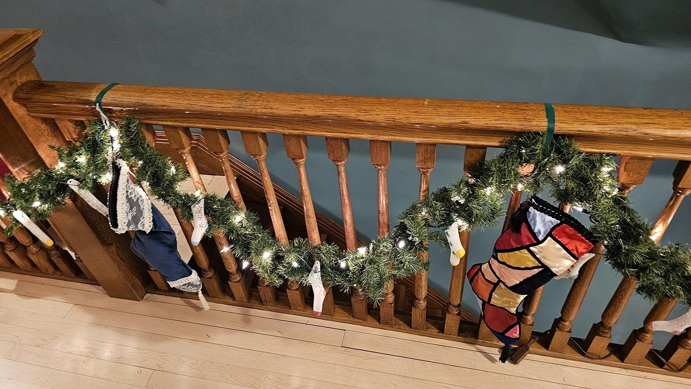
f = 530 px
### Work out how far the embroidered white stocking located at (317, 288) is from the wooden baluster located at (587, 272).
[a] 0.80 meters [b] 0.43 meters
[a] 0.80 meters

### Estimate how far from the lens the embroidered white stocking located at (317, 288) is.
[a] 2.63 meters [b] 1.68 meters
[b] 1.68 meters

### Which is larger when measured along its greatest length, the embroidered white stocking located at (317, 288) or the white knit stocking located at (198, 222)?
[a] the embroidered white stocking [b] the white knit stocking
[a] the embroidered white stocking

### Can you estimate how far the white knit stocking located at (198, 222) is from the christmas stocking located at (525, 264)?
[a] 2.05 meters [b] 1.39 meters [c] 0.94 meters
[c] 0.94 meters

